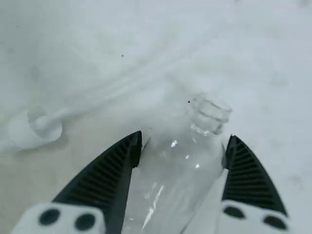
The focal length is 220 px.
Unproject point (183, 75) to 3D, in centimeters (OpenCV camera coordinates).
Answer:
(1.5, -2.6, 13.9)

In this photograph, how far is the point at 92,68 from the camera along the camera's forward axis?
0.444 ft

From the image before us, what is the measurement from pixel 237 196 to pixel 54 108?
0.12 metres

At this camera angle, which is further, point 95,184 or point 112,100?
point 112,100

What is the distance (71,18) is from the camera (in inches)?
4.99

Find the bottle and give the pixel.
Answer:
(170, 170)

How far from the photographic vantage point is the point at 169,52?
13.3 cm

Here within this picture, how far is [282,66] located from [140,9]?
3.56 inches

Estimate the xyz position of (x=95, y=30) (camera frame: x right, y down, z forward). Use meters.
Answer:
(-0.038, -0.050, 0.128)

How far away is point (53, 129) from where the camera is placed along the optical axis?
15.2 centimetres

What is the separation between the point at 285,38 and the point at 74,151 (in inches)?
6.08

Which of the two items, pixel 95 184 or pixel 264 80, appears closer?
pixel 95 184

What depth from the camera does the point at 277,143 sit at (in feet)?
0.48

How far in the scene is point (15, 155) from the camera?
0.527 ft

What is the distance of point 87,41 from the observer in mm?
130

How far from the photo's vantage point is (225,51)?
0.428 ft
